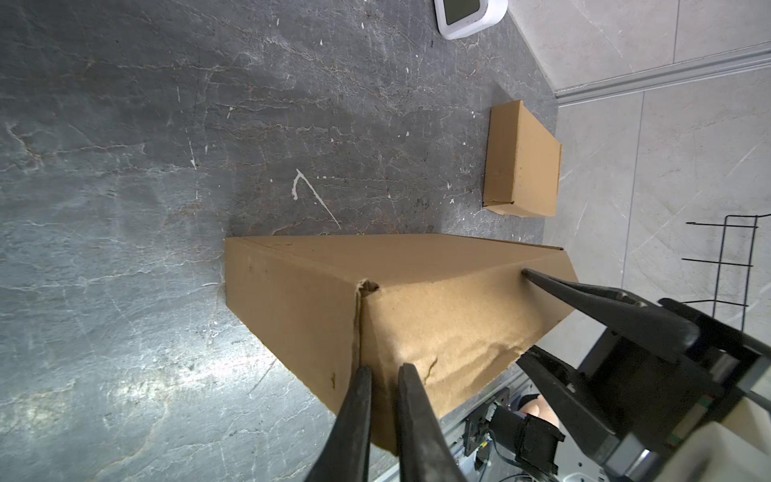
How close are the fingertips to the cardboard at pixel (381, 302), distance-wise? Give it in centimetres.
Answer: 2.7 centimetres.
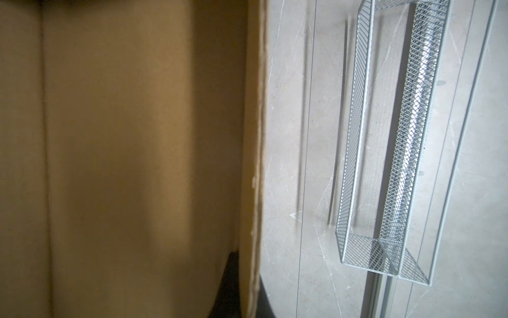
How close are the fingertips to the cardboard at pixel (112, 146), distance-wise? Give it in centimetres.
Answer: 9.7 centimetres.
